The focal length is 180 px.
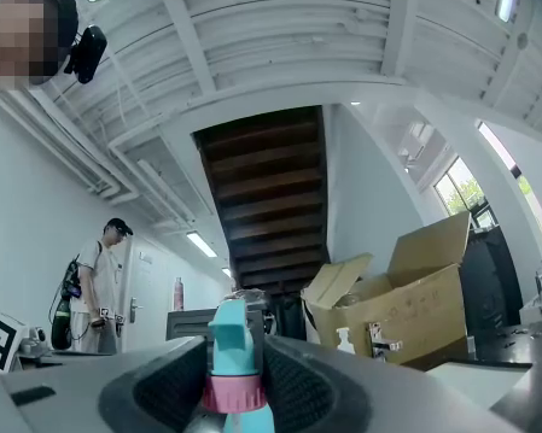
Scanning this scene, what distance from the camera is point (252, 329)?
69.1cm

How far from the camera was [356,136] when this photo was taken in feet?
4.775

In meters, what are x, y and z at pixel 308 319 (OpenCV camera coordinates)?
(0.340, 0.837, 1.377)

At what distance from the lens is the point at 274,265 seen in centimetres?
232.8

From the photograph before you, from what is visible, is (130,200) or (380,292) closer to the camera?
(380,292)

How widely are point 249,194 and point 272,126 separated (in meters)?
0.731

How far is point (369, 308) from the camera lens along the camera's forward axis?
20.45 inches

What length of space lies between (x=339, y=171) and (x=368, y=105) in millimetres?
699

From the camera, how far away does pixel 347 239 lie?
1.932m

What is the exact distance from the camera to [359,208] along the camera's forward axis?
1628 mm

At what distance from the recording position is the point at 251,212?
2025 millimetres

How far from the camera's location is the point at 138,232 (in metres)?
2.143

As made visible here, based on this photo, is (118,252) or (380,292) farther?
(118,252)

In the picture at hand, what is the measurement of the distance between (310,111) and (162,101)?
138.2cm

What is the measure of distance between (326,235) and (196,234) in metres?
1.966

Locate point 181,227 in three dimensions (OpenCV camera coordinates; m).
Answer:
(-1.396, 0.141, 2.640)

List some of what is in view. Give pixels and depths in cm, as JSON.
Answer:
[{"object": "pink collar", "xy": [235, 393], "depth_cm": 7.1}]

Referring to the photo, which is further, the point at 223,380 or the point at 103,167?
the point at 103,167
